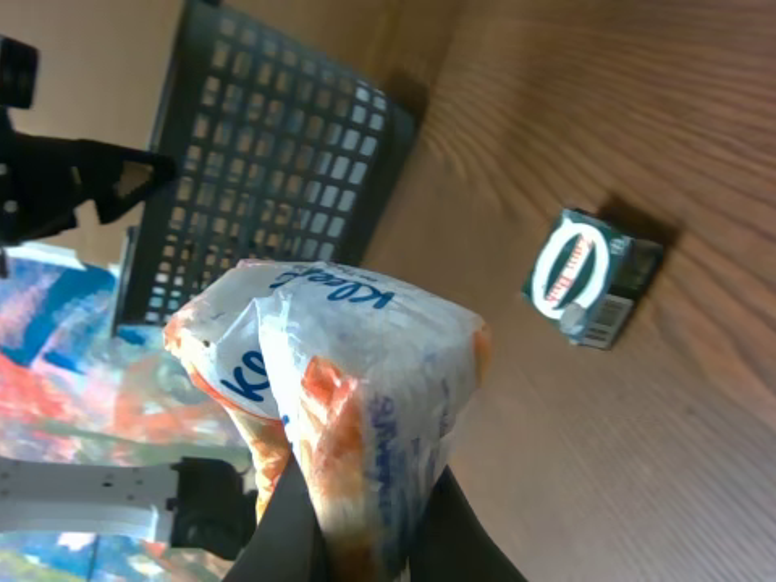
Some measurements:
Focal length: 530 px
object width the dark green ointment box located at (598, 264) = 6 centimetres
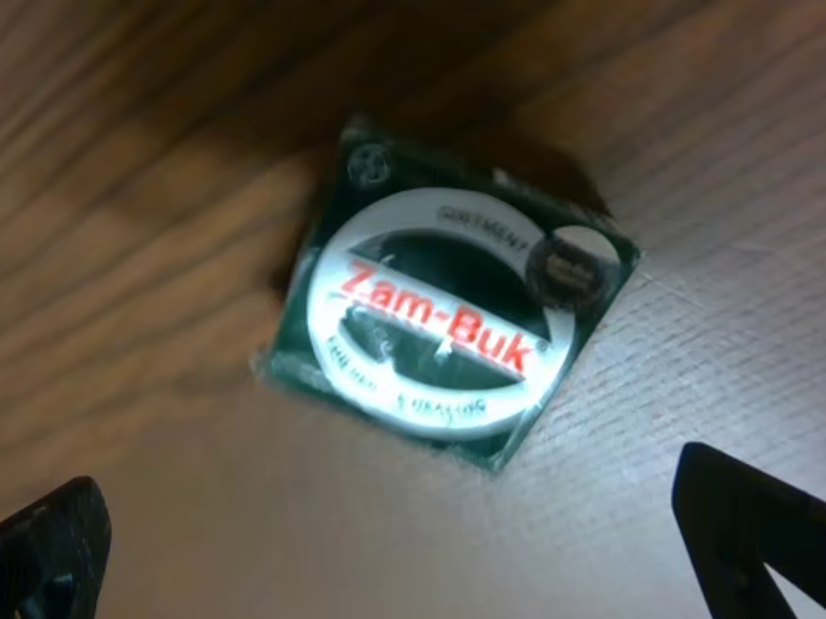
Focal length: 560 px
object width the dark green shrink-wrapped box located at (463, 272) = 6 centimetres
